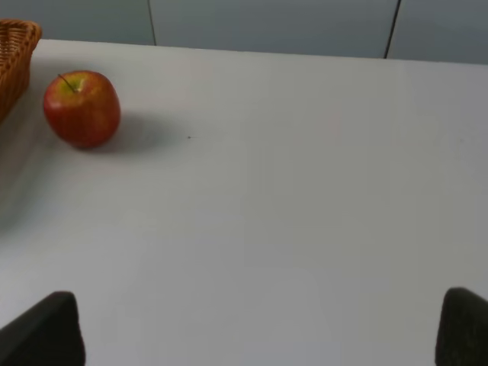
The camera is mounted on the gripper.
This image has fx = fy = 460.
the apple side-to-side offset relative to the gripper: Left by 161 mm
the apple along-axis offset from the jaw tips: 385 mm
